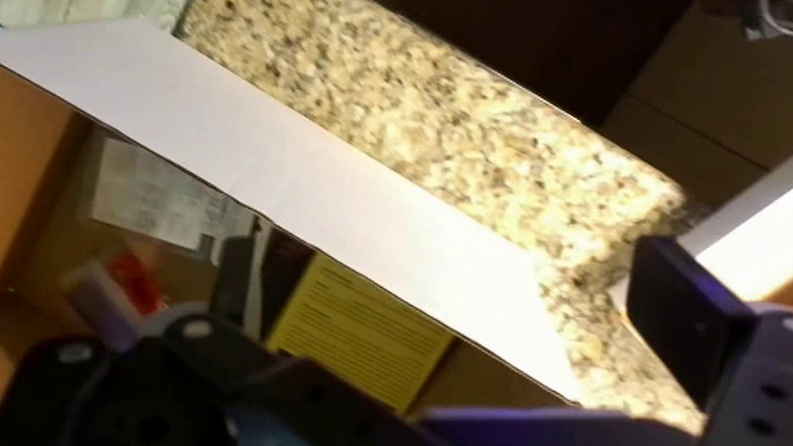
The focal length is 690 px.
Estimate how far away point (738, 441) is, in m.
0.082
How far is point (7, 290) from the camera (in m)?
0.667
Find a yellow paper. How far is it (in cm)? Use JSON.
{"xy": [362, 326], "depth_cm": 60.0}
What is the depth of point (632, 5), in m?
1.316
